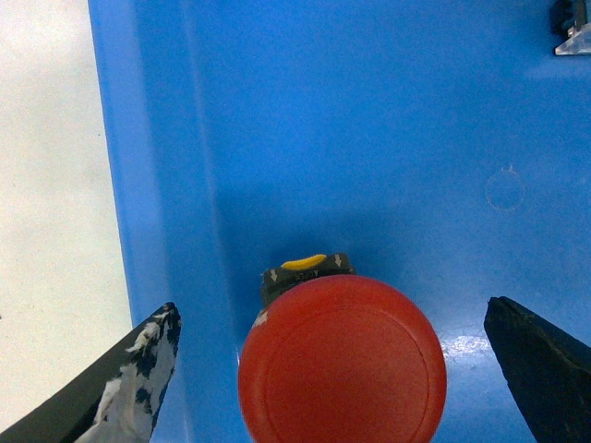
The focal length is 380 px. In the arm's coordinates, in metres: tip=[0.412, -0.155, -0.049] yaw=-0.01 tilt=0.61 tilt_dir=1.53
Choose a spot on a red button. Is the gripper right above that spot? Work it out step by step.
Red button: at (342, 361)
Going straight down, the gripper lands at: (338, 316)
Offset right in the picture ~ -0.002 m
Offset up in the picture ~ -0.005 m
Picture right, in the arm's axes = (cos(yaw), sin(yaw)) = (cos(-0.01), sin(-0.01)) = (1.000, -0.010)
Picture up, in the arm's axes = (-sin(yaw), cos(yaw)) = (0.010, 1.000)
Move = offset right * picture right + offset up * picture up = -0.002 * (1.000, -0.010) + (-0.005) * (0.010, 1.000) = (-0.002, -0.005) m
New position = tip + move = (0.412, -0.155) + (-0.002, -0.005) = (0.410, -0.160) m
Length of the move = sqrt((-0.002)**2 + (-0.005)**2) = 0.005 m
Lined up (within 0.02 m)? 0.005 < 0.02, so yes
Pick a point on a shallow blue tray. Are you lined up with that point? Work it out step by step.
Shallow blue tray: at (369, 138)
Going straight down, the gripper lands at: (338, 316)
Offset right in the picture ~ 0.018 m
Offset up in the picture ~ 0.060 m
Picture right, in the arm's axes = (cos(yaw), sin(yaw)) = (cos(-0.01), sin(-0.01)) = (1.000, -0.010)
Picture up, in the arm's axes = (-sin(yaw), cos(yaw)) = (0.010, 1.000)
Move = offset right * picture right + offset up * picture up = 0.018 * (1.000, -0.010) + 0.060 * (0.010, 1.000) = (0.019, 0.060) m
New position = tip + move = (0.412, -0.155) + (0.019, 0.060) = (0.431, -0.095) m
Length of the move = sqrt(0.019**2 + 0.060**2) = 0.063 m
Lined up (within 0.02 m)? 0.063 >= 0.02, so no
